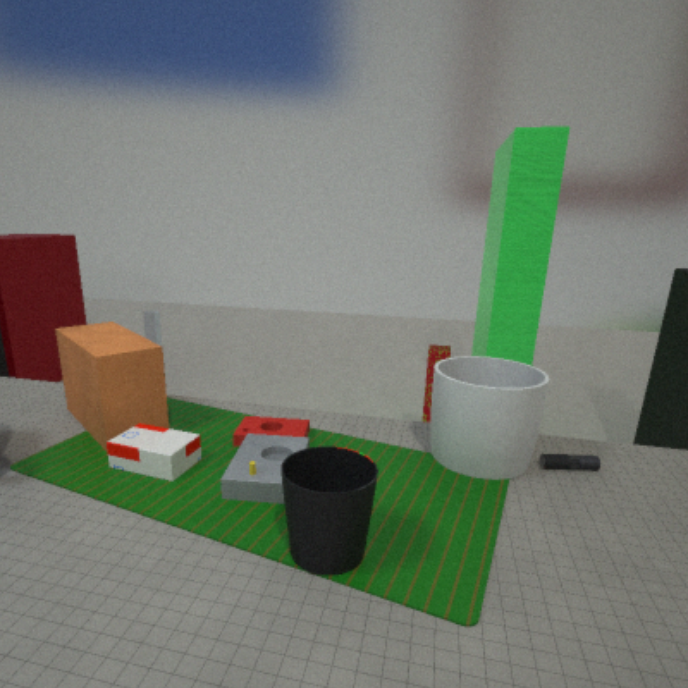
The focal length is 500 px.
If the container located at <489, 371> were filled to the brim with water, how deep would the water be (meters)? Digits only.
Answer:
0.079
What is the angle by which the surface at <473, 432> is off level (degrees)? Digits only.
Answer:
87
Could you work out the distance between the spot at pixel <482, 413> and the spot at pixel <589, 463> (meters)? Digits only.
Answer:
0.125
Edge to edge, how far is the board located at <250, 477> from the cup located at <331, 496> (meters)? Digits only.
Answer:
0.034
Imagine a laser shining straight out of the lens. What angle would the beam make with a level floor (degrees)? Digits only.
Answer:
14
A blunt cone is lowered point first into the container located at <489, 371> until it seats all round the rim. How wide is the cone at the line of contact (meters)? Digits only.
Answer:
0.093
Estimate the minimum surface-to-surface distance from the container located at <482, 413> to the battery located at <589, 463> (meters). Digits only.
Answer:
0.009
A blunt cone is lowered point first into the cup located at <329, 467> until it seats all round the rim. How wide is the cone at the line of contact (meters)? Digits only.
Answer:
0.061
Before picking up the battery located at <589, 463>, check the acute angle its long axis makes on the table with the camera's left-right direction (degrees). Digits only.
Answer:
1
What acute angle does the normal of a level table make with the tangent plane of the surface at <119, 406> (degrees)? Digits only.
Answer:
0
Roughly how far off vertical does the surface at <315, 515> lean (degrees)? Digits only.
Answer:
5
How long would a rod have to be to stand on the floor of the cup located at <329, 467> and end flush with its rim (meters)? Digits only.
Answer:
0.059
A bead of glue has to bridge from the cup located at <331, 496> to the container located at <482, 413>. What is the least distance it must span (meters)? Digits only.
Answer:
0.129
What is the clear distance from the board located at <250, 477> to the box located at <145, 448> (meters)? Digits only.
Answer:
0.039
